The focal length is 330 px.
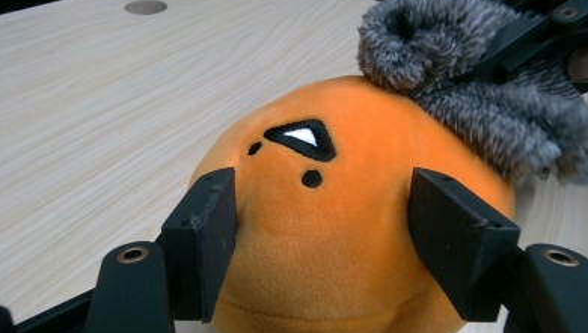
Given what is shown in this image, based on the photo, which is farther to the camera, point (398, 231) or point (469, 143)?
point (469, 143)

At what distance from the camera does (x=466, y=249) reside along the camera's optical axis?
69 millimetres

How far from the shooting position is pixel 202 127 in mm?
254

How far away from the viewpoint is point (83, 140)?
0.234 meters

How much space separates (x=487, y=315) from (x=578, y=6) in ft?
0.423

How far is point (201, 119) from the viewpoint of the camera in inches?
10.26

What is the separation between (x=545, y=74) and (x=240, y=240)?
135 millimetres

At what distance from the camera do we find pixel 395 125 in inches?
4.12

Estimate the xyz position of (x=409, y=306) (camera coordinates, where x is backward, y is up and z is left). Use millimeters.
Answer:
(-85, -37, -30)

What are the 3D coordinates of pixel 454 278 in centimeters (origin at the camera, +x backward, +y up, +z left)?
(-7.3, -2.5, -3.6)

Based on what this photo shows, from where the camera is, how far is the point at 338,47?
0.368m

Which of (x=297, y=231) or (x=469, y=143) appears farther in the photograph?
(x=469, y=143)

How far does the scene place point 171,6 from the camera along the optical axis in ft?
1.348

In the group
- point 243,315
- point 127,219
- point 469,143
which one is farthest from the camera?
point 127,219

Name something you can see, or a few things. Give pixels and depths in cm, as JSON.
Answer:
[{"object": "orange plush toy", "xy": [336, 238], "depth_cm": 8.7}]

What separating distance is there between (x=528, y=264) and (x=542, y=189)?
0.223 m

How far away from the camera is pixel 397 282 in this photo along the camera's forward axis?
8.6 centimetres
